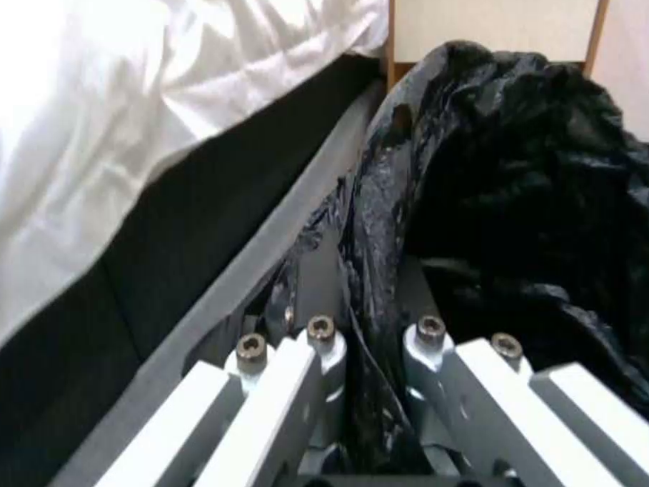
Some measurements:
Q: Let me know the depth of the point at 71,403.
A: It's 11.7 inches away.
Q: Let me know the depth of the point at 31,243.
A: It's 7.7 inches away.
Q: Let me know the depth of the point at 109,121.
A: It's 9.2 inches away.
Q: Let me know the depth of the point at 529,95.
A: It's 6.2 inches away.
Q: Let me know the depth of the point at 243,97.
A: It's 14.9 inches away.
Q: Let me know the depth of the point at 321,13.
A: It's 18.8 inches away.
